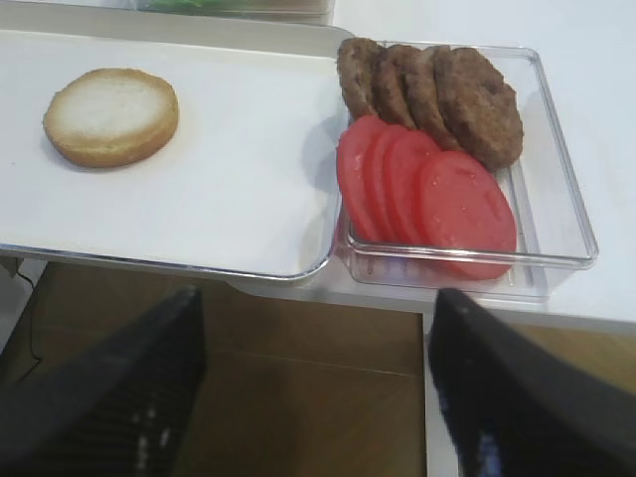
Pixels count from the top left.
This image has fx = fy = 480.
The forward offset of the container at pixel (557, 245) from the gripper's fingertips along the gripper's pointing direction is one hundred seventy-nine millimetres.
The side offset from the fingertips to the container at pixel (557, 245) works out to one hundred fifty-three millimetres to the right.
